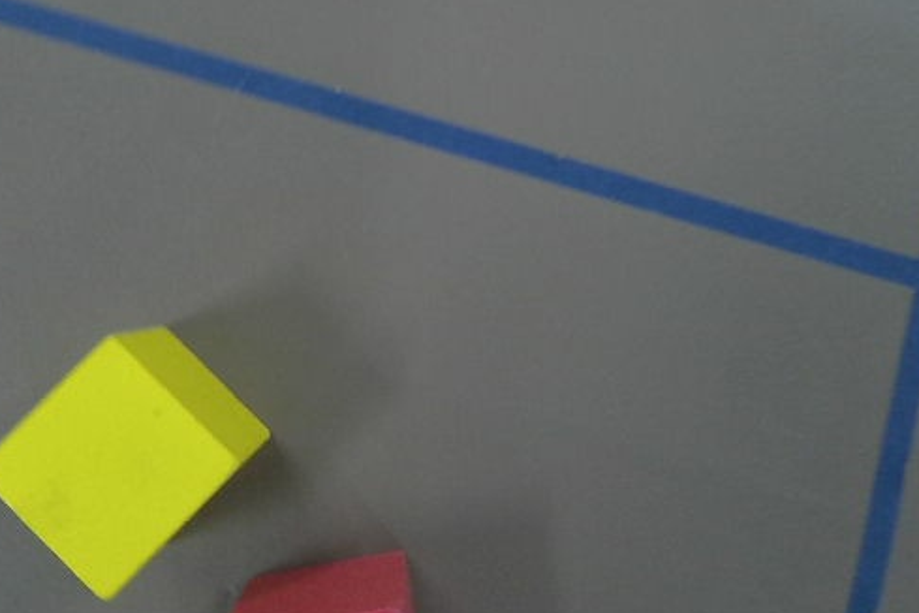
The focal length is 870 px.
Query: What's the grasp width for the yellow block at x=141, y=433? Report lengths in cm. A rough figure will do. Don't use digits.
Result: Six centimetres.
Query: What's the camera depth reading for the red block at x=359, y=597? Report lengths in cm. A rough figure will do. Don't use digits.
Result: Twenty-four centimetres.
